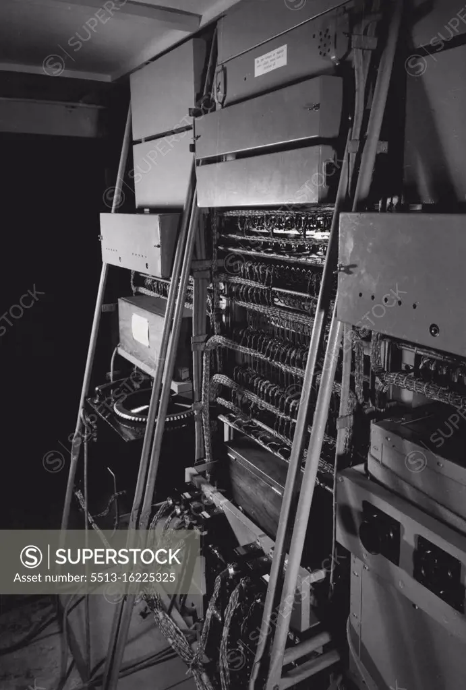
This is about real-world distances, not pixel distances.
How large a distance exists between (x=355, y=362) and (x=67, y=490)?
199cm

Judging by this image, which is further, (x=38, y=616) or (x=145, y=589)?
(x=38, y=616)

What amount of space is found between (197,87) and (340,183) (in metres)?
1.00

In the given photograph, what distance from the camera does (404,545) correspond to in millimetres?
1245

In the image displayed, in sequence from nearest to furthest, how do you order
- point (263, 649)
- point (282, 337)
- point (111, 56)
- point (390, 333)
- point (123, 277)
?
point (390, 333) → point (263, 649) → point (282, 337) → point (111, 56) → point (123, 277)

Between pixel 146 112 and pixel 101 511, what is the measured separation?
2.50 m

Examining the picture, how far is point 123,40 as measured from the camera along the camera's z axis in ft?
7.68

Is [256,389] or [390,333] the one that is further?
[256,389]

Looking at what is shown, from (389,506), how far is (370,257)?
58 centimetres

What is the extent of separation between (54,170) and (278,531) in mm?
2758

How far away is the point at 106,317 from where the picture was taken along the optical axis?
142 inches

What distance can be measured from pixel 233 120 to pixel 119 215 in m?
0.94

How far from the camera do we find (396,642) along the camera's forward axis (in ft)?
4.39

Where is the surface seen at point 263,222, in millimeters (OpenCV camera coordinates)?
(115, -467, 2039)

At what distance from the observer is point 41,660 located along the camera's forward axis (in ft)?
8.50

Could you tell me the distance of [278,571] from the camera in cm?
146

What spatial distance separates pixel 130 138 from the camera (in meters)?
3.14

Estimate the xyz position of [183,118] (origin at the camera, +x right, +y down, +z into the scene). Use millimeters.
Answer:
(-202, -921, 2180)

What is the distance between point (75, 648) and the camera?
103 inches

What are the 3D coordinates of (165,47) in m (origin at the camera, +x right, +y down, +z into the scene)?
(-0.29, -1.28, 2.31)

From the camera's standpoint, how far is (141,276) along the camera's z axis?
10.9 feet

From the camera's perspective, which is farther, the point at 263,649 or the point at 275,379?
the point at 275,379

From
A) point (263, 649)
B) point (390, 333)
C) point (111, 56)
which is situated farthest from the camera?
point (111, 56)
